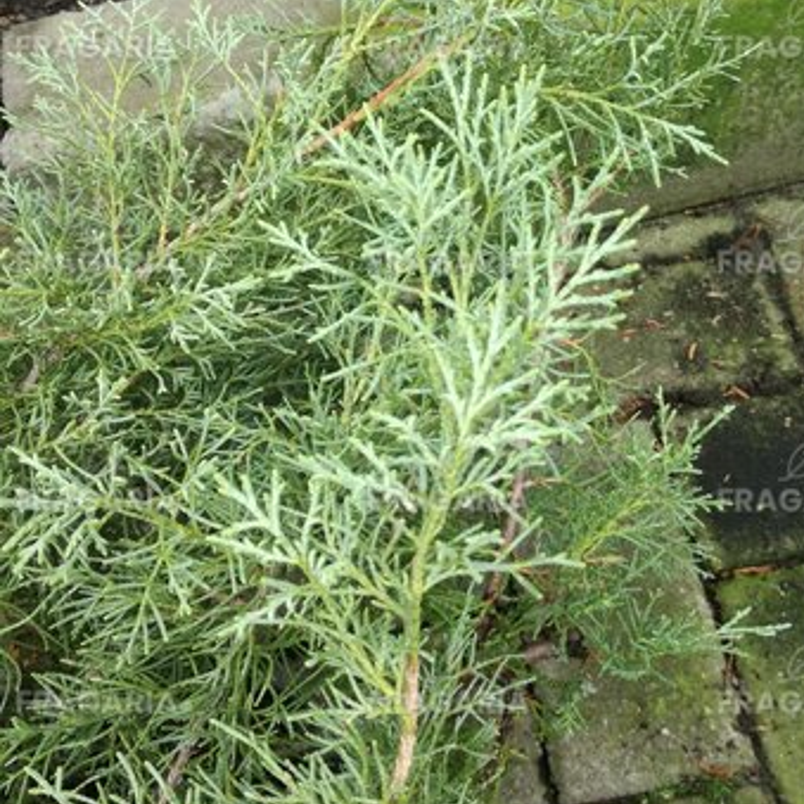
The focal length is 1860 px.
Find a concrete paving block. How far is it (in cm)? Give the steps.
Position in the image: (696, 333)
Opposite edges: (594, 337), (786, 330)
Size in pixels = sqrt((786 - 594)^2 + (337 - 330)^2) = 192 px
Physical size: about 13.1 cm
Depth = focal length * physical size / size in pixels = 1860 * 13.1 / 192 = 126.9 cm
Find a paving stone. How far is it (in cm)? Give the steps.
Position in the image: (646, 722)
Opposite edges: (553, 776), (722, 677)
Size in pixels = sqrt((722 - 553)^2 + (776 - 677)^2) = 196 px
Physical size: about 11.6 cm
Depth = focal length * physical size / size in pixels = 1860 * 11.6 / 196 = 110.1 cm
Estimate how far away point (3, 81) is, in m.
1.216
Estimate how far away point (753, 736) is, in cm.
110.0
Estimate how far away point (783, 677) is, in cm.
111.7
